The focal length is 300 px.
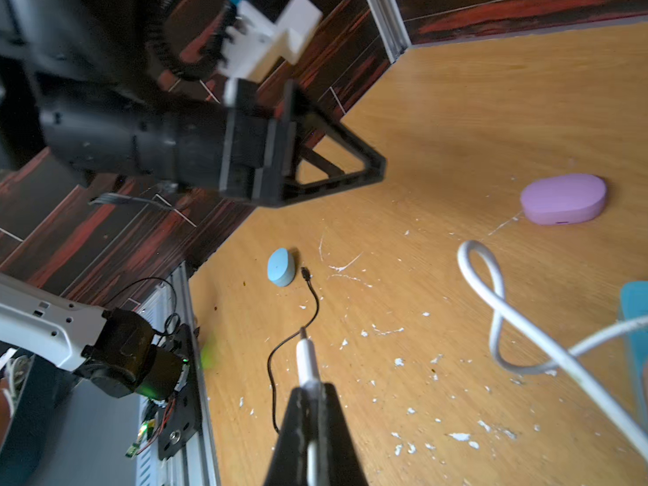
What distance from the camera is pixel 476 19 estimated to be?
546 mm

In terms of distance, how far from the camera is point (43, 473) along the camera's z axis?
0.52m

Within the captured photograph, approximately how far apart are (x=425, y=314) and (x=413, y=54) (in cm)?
57.6

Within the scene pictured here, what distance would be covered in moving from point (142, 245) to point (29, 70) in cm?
58.3

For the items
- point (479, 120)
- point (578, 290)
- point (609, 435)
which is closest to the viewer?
point (609, 435)

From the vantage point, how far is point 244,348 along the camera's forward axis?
42.8 centimetres

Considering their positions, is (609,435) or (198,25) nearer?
(609,435)

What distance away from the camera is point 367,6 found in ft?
2.19

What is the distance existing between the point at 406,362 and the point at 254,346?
0.22 meters

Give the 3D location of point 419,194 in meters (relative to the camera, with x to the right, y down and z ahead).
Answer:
(0.128, -0.061, 0.410)

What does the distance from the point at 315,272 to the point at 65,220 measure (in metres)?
0.52

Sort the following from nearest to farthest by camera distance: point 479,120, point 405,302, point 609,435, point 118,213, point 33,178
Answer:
point 609,435 → point 405,302 → point 479,120 → point 33,178 → point 118,213

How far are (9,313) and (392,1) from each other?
0.83m

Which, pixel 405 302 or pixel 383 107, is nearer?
pixel 405 302

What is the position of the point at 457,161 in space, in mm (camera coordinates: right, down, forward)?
(178, -102, 407)

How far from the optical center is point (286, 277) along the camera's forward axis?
1.457ft

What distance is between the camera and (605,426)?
8.18 inches

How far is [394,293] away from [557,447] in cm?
16.9

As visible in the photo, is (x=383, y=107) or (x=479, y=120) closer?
(x=479, y=120)

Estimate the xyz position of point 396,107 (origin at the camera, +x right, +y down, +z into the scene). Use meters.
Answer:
(0.136, -0.241, 0.569)

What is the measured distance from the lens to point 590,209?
0.890 feet

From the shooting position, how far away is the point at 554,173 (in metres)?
0.33

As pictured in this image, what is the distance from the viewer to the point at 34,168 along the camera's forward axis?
49.6 cm
